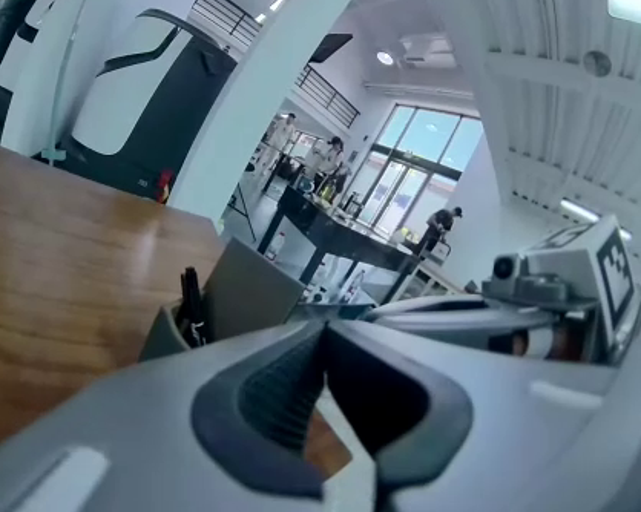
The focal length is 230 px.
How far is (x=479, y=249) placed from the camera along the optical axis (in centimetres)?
434.9

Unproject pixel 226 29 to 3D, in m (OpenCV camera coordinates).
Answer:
(-2.498, -5.713, 3.919)

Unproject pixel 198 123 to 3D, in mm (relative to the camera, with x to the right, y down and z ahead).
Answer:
(-642, -665, 980)

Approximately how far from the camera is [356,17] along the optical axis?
433.4 centimetres

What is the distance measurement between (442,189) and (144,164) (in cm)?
613.6

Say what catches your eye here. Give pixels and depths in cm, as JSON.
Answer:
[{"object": "marker", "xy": [192, 304], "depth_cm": 18.5}]

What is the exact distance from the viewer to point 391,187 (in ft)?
20.808

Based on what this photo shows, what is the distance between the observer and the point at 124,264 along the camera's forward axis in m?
0.283

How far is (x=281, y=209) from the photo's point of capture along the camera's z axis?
1248 millimetres

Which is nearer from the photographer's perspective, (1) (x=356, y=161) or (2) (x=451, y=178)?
(2) (x=451, y=178)

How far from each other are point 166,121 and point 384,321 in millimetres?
1319

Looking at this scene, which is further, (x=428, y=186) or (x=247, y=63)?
(x=428, y=186)

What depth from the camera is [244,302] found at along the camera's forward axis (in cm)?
20.8

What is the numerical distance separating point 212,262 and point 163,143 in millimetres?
975

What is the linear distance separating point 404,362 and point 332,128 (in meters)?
7.847

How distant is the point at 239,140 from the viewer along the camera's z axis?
2.637 feet

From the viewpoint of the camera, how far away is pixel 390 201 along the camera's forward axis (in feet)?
20.884

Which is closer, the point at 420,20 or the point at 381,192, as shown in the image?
the point at 420,20
